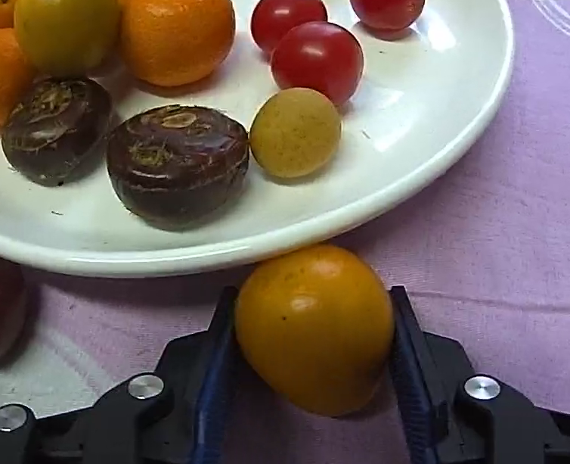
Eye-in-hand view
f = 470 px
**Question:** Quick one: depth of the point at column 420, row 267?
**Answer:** around 13.5 centimeters

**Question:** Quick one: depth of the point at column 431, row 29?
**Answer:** around 17.6 centimeters

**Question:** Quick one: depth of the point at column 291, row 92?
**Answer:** around 13.1 centimeters

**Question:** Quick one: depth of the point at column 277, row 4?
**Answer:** around 15.8 centimeters

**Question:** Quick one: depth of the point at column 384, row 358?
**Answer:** around 10.3 centimeters

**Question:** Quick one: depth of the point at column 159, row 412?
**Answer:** around 7.9 centimeters

